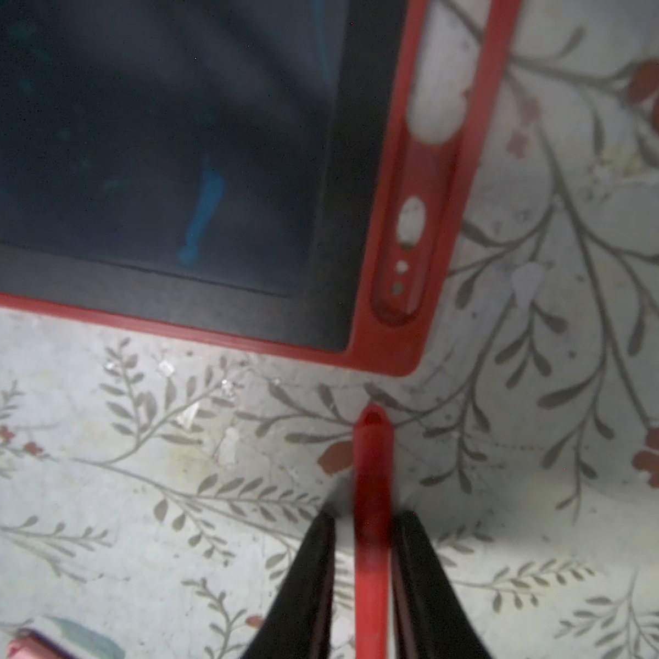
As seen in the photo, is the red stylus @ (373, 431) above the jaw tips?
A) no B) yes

B

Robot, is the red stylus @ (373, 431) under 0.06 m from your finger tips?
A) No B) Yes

B

